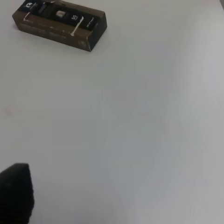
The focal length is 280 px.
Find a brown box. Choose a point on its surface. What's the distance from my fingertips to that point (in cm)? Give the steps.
Where the fingertips would meet: at (151, 185), depth: about 12.0 cm
Brown box: at (60, 24), depth: about 47.8 cm
Forward = object depth - fingertip depth = 47.8 - 12.0 = 35.8 cm
Right of the fingertips: about -14.0 cm
Down from the fingertips: about -18.1 cm
Distance = sqrt(forward^2 + right^2 + down^2) = sqrt(35.8^2 + (-14.0)^2 + (-18.1)^2) = 42.5 cm
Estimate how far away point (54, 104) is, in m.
0.42
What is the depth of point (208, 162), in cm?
36.0
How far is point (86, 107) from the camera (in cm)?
41.8
